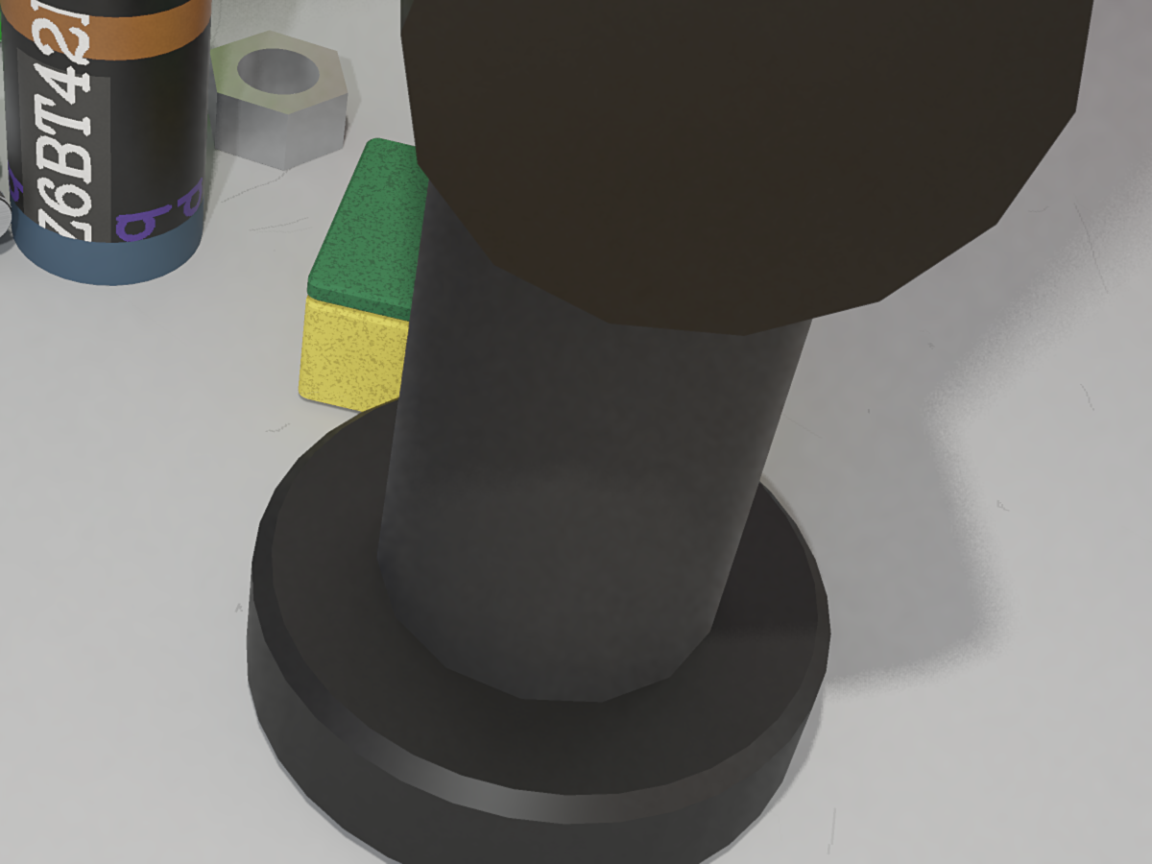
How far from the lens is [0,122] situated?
559 millimetres

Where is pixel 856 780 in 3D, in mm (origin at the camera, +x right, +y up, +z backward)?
(64, -80, -435)

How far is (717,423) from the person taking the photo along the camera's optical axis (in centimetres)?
34.6

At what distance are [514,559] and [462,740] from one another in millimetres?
42

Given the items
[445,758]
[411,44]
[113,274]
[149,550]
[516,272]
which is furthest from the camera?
[113,274]

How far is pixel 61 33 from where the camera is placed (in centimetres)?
46.1

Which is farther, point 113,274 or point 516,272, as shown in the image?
point 113,274

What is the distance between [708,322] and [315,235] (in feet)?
0.87

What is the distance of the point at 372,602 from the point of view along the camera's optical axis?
1.324 feet

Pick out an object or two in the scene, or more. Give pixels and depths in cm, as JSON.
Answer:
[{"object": "nut", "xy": [276, 117], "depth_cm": 55.3}]

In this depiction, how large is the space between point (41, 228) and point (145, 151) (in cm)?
4.0

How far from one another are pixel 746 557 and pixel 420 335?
10.9cm

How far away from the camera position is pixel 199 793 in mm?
403

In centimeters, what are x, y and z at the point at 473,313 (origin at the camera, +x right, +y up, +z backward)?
(-1.8, 2.1, -33.7)

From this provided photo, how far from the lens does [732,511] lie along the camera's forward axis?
0.38m

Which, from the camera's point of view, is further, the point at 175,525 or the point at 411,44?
the point at 175,525

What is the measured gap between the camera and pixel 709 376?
335mm

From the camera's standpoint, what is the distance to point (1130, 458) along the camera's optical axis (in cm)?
53.4
